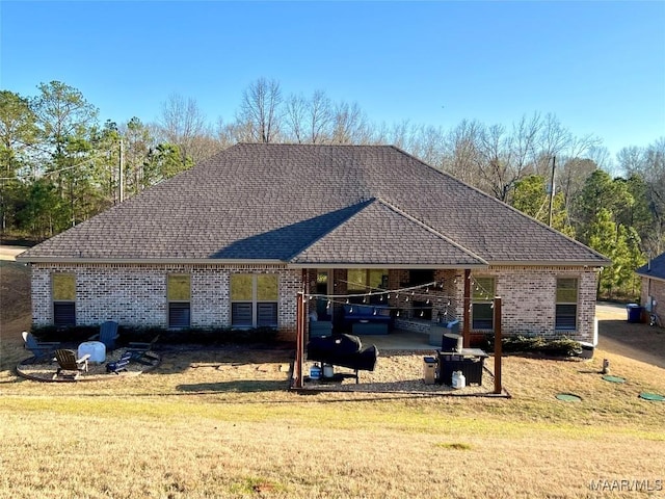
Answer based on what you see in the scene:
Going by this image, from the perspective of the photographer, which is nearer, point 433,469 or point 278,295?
point 433,469

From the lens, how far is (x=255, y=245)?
15000 mm

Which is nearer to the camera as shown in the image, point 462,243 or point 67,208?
point 462,243

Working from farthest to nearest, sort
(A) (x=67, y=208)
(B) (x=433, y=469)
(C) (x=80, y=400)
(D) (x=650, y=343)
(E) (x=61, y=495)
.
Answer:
1. (A) (x=67, y=208)
2. (D) (x=650, y=343)
3. (C) (x=80, y=400)
4. (B) (x=433, y=469)
5. (E) (x=61, y=495)

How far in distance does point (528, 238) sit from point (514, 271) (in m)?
1.36

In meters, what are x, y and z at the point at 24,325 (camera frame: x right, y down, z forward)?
(-11.50, 2.85, 18.02)

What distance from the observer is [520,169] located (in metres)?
42.8

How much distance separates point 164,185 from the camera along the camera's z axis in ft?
56.7

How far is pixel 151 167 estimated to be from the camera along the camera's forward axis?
36562 millimetres

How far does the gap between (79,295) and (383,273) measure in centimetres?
1003

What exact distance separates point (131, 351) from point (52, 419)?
19.0ft

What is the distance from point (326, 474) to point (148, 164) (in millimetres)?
35205

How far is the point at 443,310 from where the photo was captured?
15922 millimetres

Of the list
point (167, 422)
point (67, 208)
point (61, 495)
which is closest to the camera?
point (61, 495)

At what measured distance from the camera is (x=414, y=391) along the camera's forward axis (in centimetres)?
1107

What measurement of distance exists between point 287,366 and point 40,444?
7.07 metres

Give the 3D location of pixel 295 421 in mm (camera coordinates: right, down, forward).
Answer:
(-655, 3053, 8570)

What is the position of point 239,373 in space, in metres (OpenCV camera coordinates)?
(-2.32, 3.10, 12.05)

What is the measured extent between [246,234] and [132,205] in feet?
14.0

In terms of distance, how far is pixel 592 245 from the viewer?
30.7 metres

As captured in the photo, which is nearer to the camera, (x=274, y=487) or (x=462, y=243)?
(x=274, y=487)

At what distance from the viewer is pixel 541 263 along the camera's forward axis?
14.7 m

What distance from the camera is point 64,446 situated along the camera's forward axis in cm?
611
